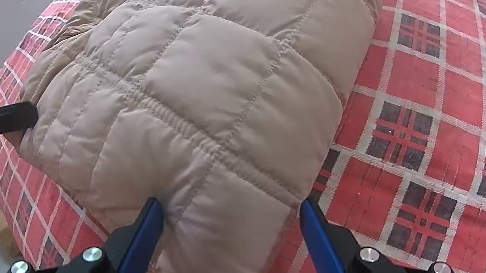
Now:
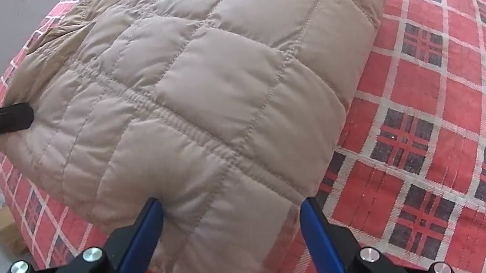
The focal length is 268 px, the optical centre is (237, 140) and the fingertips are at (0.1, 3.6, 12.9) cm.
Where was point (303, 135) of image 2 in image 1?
[296, 129]
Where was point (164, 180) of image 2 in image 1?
[152, 174]
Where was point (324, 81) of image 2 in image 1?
[321, 73]
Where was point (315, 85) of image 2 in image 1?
[311, 77]
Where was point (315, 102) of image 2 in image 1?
[311, 95]
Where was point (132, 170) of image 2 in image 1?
[122, 163]
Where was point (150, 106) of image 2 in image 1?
[138, 96]
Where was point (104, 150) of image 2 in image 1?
[95, 141]
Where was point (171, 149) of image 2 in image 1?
[159, 141]
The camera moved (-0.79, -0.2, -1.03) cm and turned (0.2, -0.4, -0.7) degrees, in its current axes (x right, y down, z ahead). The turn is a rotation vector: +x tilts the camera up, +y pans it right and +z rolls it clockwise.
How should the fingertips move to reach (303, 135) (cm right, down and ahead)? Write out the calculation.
Same point in image 1: (296, 129)
Lens distortion: small
Without the rotation = (296, 129) rotated by (-0.2, 0.4, 0.7) degrees = (298, 131)
Disparity in x = 298 - 303 = -5 px, too small to triangulate
Depth ≈ 13.8 cm
Right of the camera = (x - centre x) × depth / focal length = (303 - 237) × 13.8 / 268 = 3.4 cm
Down from the camera = (y - centre y) × depth / focal length = (135 - 140) × 13.8 / 268 = -0.3 cm
From the fingertips = (right, down, depth) - fingertips = (3.4, -0.3, 13.8) - (0.1, 3.6, 12.9) = (3.3, -3.9, 0.9) cm
Is that point where the fingertips would close? no
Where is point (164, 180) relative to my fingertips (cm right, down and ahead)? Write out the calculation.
Same point in image 1: (152, 174)
Lens distortion: too large to triangulate
Depth ≈ 13.5 cm
Right of the camera = (x - centre x) × depth / focal length = (164 - 237) × 13.5 / 268 = -3.7 cm
Down from the camera = (y - centre y) × depth / focal length = (180 - 140) × 13.5 / 268 = 2.0 cm
From the fingertips = (right, down, depth) - fingertips = (-3.7, 2.0, 13.5) - (0.1, 3.6, 12.9) = (-3.8, -1.6, 0.6) cm
Is that point where the fingertips would close? maybe
